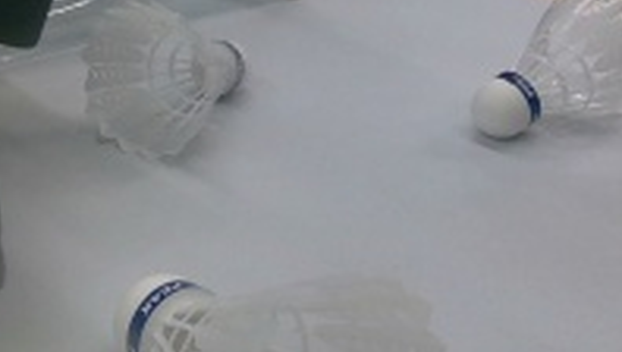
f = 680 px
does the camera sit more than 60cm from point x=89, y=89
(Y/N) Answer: N
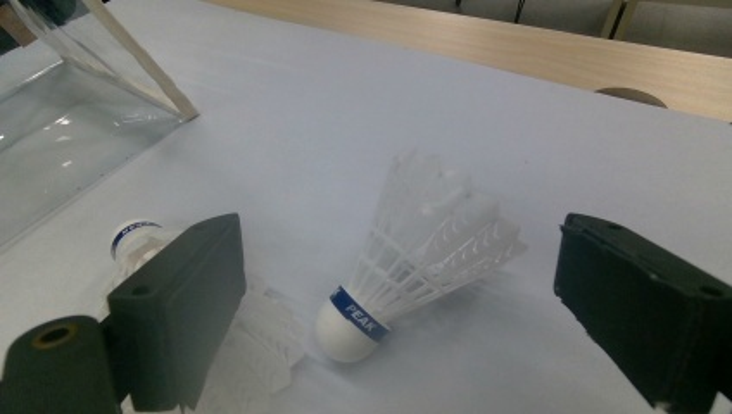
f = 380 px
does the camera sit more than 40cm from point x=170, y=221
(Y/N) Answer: N
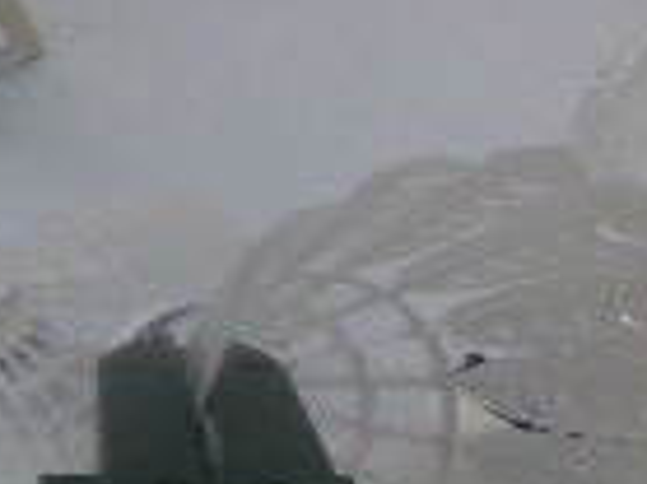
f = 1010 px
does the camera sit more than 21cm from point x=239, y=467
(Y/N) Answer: N
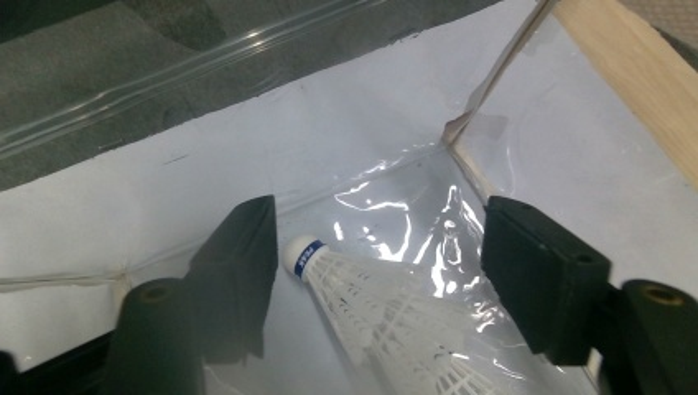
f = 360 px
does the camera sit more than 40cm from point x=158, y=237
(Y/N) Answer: N
